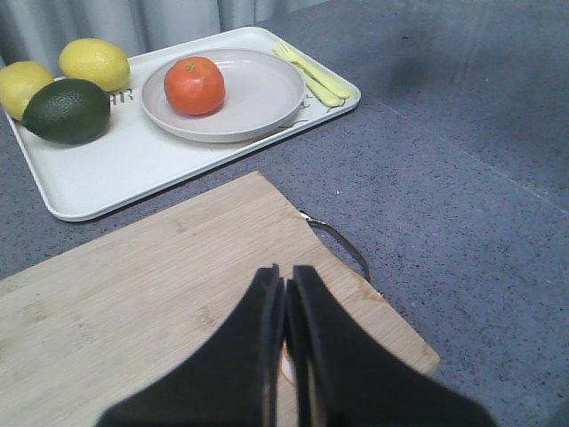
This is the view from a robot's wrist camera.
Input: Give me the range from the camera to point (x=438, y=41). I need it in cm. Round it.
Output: 69
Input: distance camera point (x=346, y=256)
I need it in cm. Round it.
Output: 38
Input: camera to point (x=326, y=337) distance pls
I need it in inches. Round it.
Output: 3
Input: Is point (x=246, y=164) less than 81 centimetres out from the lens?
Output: yes
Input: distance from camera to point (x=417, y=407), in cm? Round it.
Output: 6
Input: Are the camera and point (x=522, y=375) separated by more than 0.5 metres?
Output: no
